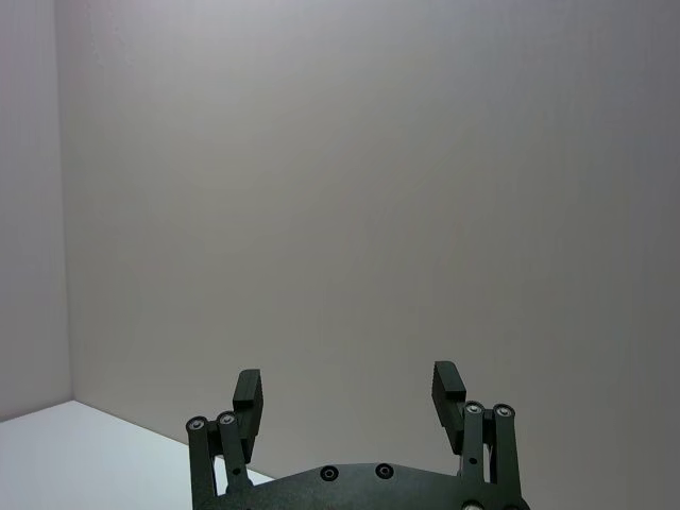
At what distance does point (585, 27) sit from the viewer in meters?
0.331

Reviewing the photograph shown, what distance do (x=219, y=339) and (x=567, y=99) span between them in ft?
1.605

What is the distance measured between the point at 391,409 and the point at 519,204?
24.9 cm

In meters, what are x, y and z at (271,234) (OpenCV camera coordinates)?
(-0.081, -0.026, 0.517)

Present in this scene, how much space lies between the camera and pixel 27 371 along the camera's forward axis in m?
0.705

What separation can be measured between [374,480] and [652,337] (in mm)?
326

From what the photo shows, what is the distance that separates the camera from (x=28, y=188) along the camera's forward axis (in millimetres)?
672

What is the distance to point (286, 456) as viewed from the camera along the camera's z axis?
53.5 cm

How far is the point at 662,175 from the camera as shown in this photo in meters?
0.312

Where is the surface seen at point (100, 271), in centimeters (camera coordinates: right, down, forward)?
(-40.3, 2.7, 70.8)

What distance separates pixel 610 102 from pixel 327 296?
0.323 metres

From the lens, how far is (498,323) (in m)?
0.385

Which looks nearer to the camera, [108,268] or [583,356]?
[583,356]

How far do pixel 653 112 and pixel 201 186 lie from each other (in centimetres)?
49.4

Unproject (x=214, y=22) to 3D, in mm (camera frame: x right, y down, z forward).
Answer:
(-157, -298, 530)

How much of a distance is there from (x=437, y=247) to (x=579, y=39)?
0.207m

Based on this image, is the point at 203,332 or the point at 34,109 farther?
the point at 34,109

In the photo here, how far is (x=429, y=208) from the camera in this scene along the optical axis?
412 millimetres

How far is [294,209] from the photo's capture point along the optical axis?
496 millimetres

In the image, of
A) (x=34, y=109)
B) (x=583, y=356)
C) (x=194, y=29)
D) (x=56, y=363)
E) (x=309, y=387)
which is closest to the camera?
(x=583, y=356)

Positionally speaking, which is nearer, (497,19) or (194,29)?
(497,19)

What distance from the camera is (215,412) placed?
0.594m

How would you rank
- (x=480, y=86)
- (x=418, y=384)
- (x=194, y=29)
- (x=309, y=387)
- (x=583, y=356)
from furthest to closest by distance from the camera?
(x=194, y=29) > (x=309, y=387) > (x=418, y=384) > (x=480, y=86) > (x=583, y=356)
